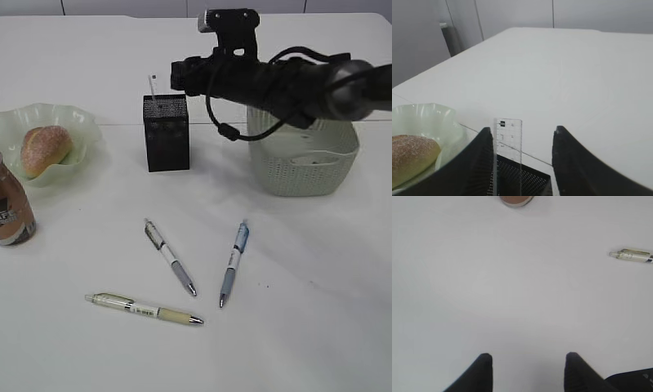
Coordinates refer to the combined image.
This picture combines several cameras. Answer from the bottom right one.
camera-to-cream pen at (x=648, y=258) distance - 35 cm
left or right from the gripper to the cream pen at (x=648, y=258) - Right
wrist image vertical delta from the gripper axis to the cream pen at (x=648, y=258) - Up by 1 cm
